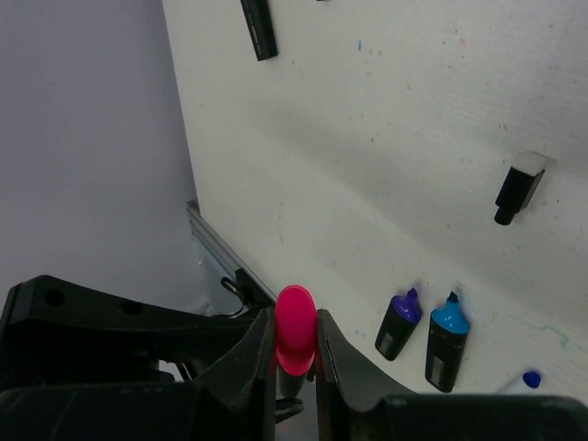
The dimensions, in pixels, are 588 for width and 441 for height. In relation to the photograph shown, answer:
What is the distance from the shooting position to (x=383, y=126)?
0.248m

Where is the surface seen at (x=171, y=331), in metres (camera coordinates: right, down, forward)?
(-0.063, 0.050, 0.173)

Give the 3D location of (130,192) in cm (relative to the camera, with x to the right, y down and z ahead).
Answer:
(-29.3, -5.8, 61.6)

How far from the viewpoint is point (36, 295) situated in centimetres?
14.8

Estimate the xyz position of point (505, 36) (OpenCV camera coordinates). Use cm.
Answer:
(9.6, -9.0, 16.8)

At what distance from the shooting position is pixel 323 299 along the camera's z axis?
41.1 cm

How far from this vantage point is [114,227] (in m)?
0.631

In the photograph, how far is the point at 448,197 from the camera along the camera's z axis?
0.227 m

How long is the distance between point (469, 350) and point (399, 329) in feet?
0.178

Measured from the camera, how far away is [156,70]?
54.5 cm

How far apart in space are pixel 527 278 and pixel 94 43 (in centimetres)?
56.3

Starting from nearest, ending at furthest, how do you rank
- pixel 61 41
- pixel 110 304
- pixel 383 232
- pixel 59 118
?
pixel 110 304, pixel 383 232, pixel 61 41, pixel 59 118

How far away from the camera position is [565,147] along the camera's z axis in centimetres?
16.6

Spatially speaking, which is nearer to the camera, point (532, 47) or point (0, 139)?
point (532, 47)

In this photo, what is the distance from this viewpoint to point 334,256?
359mm

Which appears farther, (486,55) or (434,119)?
(434,119)

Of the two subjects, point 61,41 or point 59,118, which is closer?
point 61,41

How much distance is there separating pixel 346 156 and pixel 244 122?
163 mm

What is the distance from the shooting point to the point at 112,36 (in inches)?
19.20

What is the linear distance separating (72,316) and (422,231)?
21.3 centimetres

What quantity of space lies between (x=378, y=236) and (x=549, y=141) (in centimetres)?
14.4

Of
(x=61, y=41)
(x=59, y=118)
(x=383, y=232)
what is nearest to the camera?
(x=383, y=232)

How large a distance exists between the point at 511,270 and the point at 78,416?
230 mm
